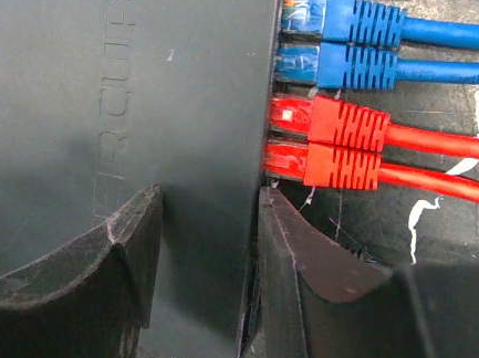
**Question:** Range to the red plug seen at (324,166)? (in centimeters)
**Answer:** 13.8 cm

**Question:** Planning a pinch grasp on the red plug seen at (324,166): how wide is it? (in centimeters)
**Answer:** 1.2 cm

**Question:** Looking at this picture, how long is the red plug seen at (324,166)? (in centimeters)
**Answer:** 3.3 cm

